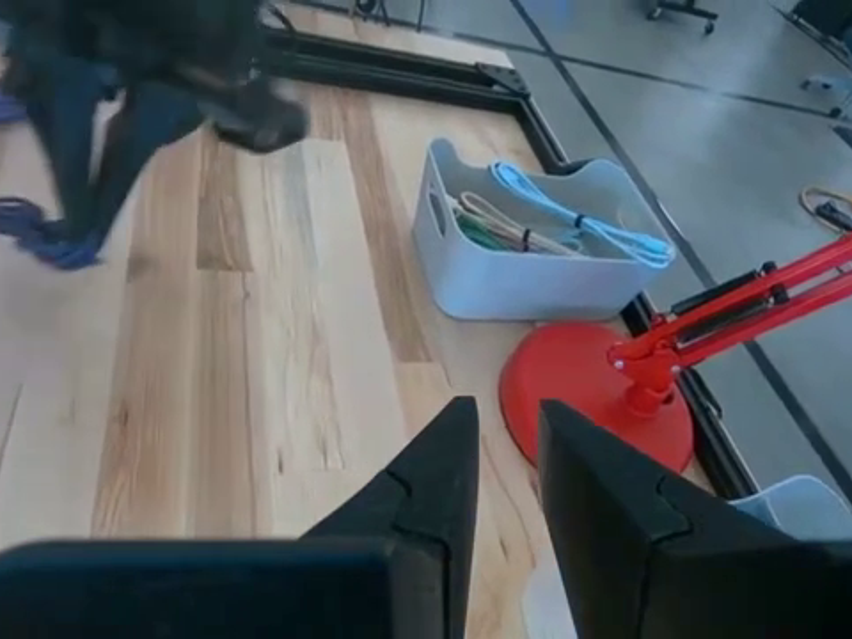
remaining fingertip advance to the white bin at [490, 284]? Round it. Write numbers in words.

Thirteen inches

